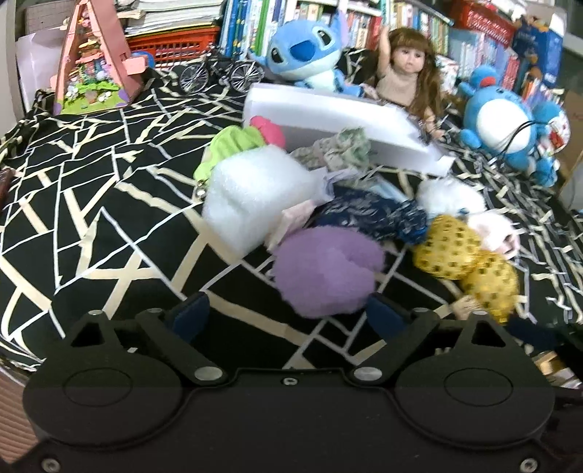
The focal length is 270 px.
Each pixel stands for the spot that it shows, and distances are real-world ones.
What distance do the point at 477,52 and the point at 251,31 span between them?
1.955ft

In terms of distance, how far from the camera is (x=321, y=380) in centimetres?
5.8

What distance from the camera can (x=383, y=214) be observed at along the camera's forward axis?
0.199 m

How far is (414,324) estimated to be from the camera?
0.083m

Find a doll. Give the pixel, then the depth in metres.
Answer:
[405, 69], 0.452 metres

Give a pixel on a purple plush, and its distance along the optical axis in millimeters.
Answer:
(328, 269), 154 millimeters

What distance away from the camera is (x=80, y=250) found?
0.553ft

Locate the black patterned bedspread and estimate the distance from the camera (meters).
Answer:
(91,218), 0.194 meters

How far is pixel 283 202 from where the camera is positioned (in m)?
0.170

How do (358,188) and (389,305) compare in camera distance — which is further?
(358,188)

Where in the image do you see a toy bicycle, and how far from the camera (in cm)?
[219,73], 48.0 cm

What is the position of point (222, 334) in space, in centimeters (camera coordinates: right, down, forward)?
(-4.0, 6.2, 14.9)

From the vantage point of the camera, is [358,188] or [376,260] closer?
[376,260]

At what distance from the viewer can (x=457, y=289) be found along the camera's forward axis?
0.197 m

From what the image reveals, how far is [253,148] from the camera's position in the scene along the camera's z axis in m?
0.182

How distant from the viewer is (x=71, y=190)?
0.215 metres

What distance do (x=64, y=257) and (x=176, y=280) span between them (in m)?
0.104

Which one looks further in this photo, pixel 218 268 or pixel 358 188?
pixel 358 188

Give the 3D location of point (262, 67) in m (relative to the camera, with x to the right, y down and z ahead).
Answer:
(-0.057, -0.332, 0.488)

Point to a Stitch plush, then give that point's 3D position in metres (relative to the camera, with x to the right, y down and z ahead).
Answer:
(302, 51), at (0.023, -0.314, 0.406)

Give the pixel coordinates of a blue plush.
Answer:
(503, 120)

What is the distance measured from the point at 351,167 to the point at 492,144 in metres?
0.509

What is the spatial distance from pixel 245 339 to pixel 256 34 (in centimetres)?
59.5
